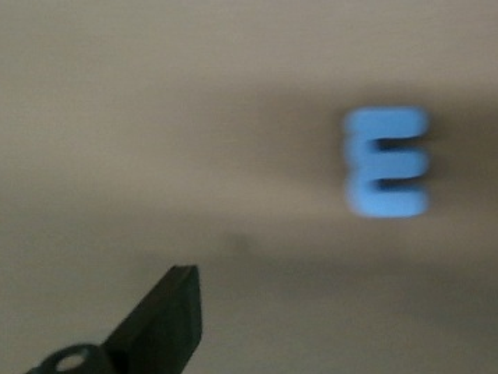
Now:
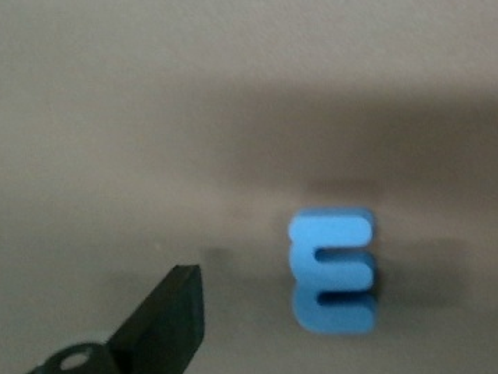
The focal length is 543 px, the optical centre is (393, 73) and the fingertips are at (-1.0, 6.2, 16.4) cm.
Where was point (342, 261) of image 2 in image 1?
[398, 152]
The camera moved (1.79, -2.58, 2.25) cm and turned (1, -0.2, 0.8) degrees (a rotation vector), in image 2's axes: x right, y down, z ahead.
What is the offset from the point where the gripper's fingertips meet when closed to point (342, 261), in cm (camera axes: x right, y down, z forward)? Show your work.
In image 1: (398, 152)
Lens distortion: small
Corrected for the turn = (398, 152) rotated by (-1, 0.2, -0.8) degrees = (401, 162)
Parallax in y = 162 - 261 = -99 px
Pixels from centre = 162 - 73 = 89 px
Depth = (focal length * move down - pixels from centre * move ahead) / parallax = (543 * (-2.58) - 89 * 2.25) / (-99) = (-1400.94 - 200.25) / (-99) = -1601.19 / (-99) = 16.2 cm
Right of the camera = (x - centre x) * depth / focal length = (342 - 393) * 16.2 / 543 = -1.5 cm
Down from the camera = (y - centre y) * depth / focal length = (261 - 73) * 16.2 / 543 = 5.6 cm
Offset = (right, down, depth) - fingertips = (-1.5, 5.6, 16.2) - (-1.0, 6.2, 16.4) = (-0.5, -0.6, -0.2) cm
Between the fingers? yes
